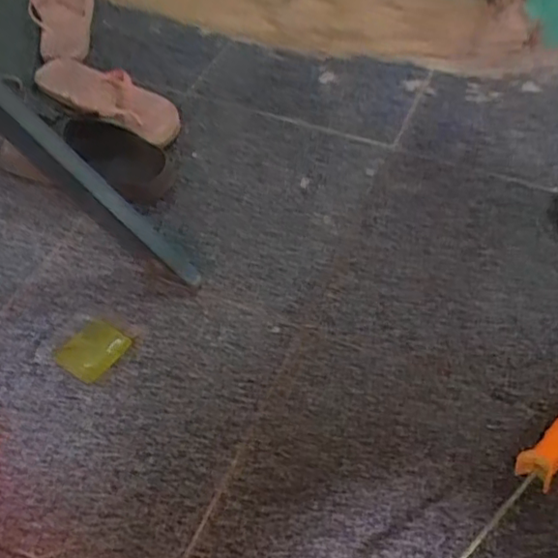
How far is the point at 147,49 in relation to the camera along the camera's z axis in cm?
97.4

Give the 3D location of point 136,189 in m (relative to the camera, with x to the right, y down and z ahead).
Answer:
(-0.171, -0.108, 0.759)

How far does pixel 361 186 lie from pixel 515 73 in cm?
34.8

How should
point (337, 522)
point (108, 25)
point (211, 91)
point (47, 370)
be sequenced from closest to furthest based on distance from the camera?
1. point (337, 522)
2. point (47, 370)
3. point (211, 91)
4. point (108, 25)

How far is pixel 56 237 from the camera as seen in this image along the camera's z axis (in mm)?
737

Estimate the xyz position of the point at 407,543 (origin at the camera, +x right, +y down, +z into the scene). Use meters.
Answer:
(0.107, 0.220, 0.518)

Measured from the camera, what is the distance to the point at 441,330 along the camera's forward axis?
2.138ft

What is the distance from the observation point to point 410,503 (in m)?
0.538

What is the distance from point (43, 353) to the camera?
2.083 ft

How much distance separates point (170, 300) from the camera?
2.231 feet

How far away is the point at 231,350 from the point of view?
0.640 meters

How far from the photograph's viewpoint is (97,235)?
739 mm

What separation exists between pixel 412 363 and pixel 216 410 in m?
0.199

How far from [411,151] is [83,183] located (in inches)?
16.42

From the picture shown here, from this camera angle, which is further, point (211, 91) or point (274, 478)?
point (211, 91)

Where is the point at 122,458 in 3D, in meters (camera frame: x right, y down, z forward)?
(-0.143, 0.164, 0.566)

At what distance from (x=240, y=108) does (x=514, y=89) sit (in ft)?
1.245

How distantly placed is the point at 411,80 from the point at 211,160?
319 mm

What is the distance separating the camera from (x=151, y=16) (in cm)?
107.1

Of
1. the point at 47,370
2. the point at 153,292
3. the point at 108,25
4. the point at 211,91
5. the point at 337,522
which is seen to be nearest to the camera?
the point at 337,522

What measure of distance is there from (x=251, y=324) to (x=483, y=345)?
23.7cm

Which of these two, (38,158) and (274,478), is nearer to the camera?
(274,478)

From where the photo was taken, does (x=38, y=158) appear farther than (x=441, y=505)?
Yes
